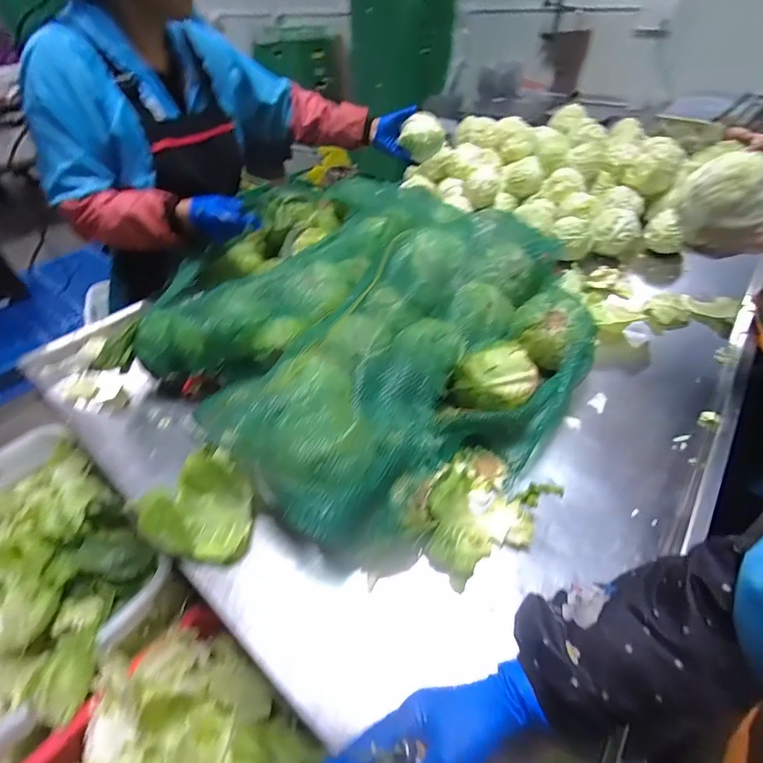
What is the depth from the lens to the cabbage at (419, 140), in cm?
105.6
